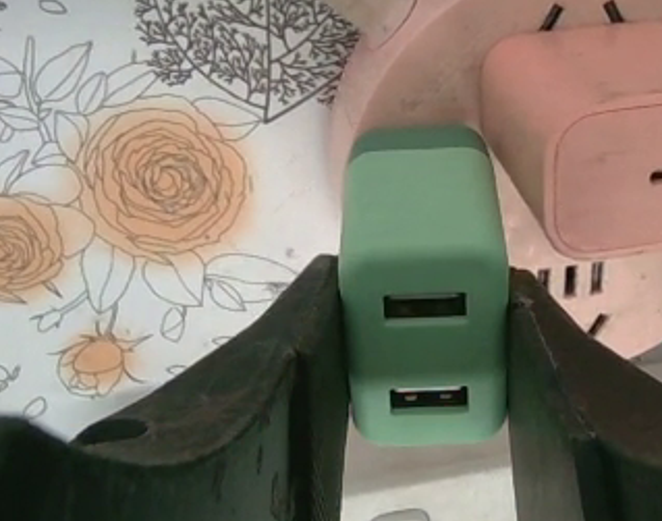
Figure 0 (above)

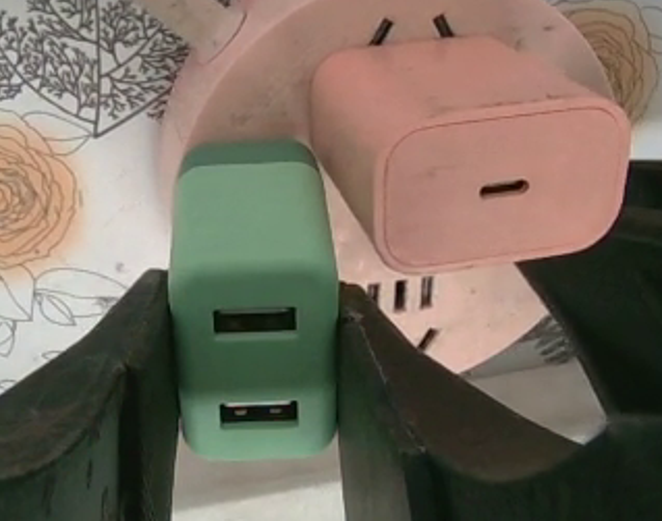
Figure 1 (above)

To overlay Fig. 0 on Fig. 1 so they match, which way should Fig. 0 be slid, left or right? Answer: left
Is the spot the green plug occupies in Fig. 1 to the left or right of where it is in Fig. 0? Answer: left
